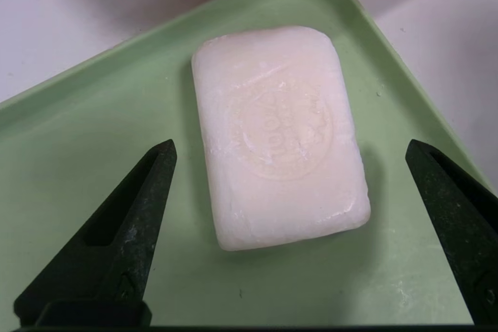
<question>How broad is the white soap bar (inches)?</question>
<answer>2.3 inches.</answer>
<question>How long is the white soap bar in actual size (inches)?</question>
<answer>3.3 inches.</answer>
<question>Find the distance between the green tray and the camera. In inches, please.</question>
<answer>5.4 inches.</answer>
